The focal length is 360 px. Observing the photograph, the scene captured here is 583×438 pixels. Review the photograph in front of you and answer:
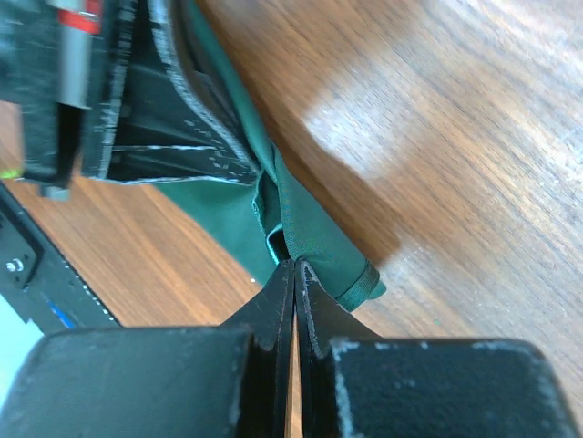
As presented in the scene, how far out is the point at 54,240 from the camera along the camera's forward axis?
0.330m

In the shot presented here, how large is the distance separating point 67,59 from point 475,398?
0.413ft

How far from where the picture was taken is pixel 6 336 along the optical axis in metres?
0.423

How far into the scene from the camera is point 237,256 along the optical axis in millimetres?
221

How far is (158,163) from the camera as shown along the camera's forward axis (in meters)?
0.175

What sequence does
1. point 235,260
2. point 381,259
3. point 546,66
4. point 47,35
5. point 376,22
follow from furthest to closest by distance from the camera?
point 235,260
point 381,259
point 376,22
point 546,66
point 47,35

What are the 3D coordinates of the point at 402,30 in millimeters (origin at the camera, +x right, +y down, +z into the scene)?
(47, -88, 161)

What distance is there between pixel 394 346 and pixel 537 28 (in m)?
0.164

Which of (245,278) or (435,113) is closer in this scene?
(435,113)

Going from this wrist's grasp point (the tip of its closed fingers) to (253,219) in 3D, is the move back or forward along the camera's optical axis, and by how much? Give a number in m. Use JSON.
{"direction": "forward", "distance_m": 0.061}

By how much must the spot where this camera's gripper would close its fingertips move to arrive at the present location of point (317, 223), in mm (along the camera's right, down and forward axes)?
(9, -19, 1)

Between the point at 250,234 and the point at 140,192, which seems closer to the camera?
the point at 250,234

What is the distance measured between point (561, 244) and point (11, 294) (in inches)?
19.40

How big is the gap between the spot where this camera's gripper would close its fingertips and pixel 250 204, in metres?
0.072

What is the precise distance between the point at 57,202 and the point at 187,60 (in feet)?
0.824

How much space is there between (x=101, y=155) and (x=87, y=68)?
46 mm

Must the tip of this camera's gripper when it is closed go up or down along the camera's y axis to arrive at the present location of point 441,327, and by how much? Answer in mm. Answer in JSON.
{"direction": "down", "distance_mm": 39}

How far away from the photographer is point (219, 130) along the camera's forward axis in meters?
0.159

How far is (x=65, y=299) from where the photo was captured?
34.8 centimetres

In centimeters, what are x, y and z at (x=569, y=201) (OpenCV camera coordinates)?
(11.8, -1.0, 15.4)

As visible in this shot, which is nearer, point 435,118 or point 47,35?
point 47,35

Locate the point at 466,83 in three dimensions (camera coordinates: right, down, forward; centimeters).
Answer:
(7.4, -6.2, 15.6)

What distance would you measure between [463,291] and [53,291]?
0.371 metres

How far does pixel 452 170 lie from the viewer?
17.0 centimetres

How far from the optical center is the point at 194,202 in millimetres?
225

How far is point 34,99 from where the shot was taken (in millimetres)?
110

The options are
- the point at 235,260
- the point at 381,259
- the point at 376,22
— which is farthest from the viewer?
the point at 235,260
